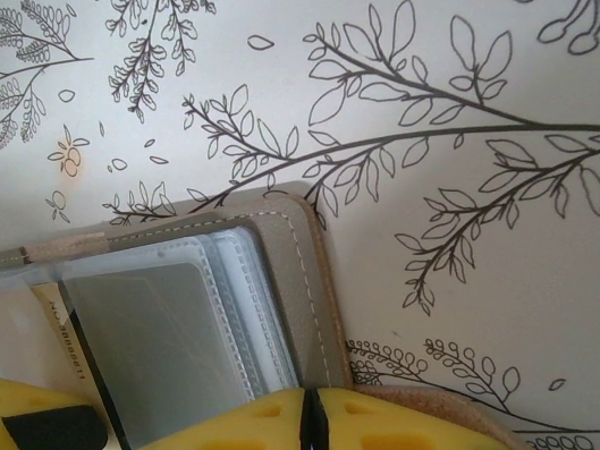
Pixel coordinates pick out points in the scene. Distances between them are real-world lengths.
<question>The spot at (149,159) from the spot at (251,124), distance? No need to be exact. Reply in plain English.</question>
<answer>It comes to 3 cm.</answer>
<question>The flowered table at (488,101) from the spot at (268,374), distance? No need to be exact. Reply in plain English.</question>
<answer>It comes to 7 cm.</answer>
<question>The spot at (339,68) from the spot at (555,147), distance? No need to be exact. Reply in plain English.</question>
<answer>It comes to 4 cm.</answer>
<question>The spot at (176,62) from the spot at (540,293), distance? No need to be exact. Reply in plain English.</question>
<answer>It comes to 8 cm.</answer>
